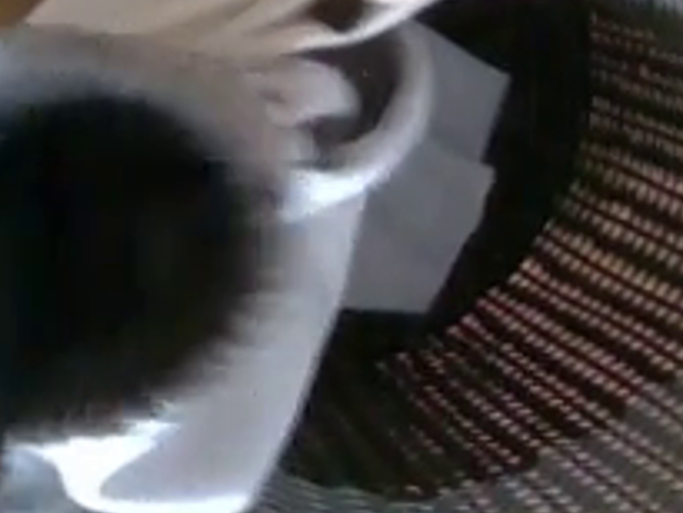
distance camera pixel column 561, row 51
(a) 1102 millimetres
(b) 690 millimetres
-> b
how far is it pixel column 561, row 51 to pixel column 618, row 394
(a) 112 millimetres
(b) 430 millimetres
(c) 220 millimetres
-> c
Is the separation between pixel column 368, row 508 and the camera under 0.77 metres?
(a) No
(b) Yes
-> b
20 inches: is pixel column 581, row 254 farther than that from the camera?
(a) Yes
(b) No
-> a
